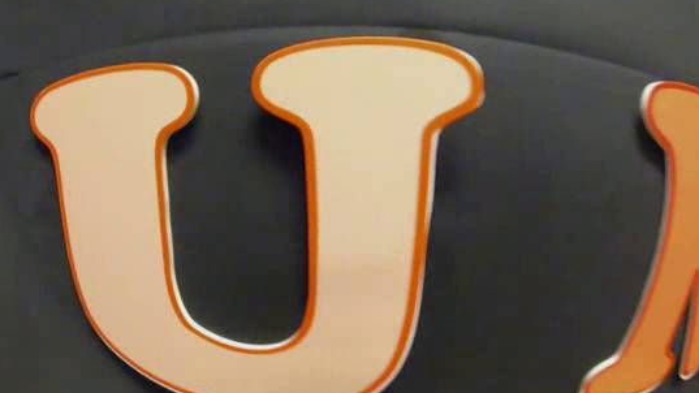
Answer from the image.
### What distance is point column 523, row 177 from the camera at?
about 12 in

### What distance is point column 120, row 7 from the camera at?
about 12 in

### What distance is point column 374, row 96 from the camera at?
about 11 in

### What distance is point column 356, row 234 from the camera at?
about 12 in

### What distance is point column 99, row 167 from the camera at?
about 12 in

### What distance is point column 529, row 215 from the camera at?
about 12 in

